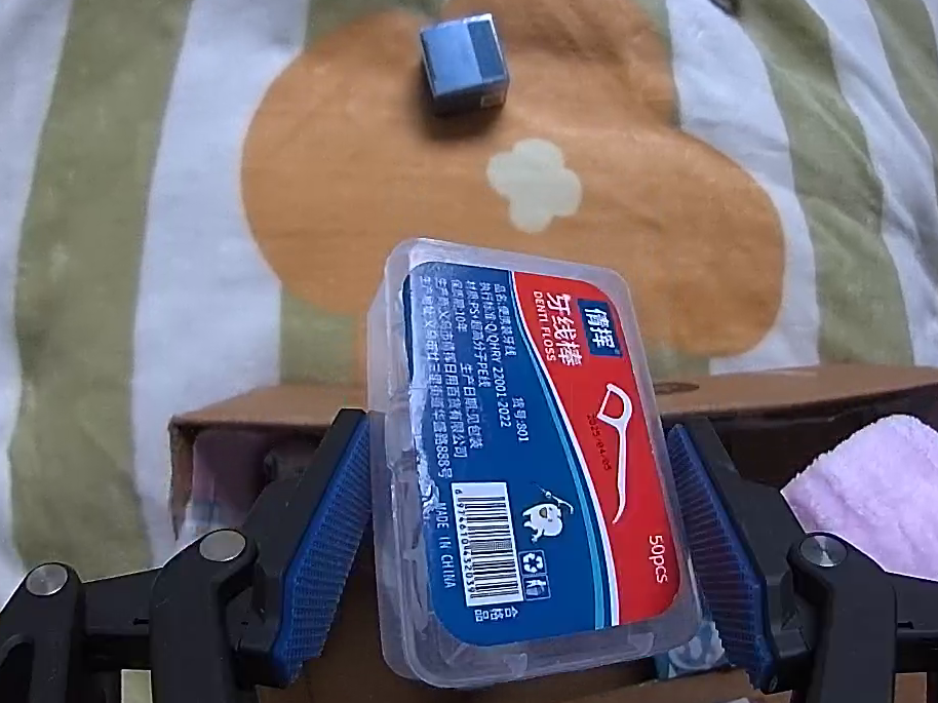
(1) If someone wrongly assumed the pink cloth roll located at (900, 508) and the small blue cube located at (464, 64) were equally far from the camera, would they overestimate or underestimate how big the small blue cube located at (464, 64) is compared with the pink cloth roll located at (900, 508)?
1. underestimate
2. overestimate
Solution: 1
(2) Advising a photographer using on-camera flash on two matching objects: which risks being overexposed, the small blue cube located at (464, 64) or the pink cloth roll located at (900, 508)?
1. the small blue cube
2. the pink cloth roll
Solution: 2
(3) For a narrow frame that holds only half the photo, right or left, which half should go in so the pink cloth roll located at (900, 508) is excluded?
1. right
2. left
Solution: 2
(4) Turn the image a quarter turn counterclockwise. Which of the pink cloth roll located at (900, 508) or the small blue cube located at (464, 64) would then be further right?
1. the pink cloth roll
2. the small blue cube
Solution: 1
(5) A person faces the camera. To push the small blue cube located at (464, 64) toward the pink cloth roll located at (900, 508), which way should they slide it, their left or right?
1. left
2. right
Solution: 1
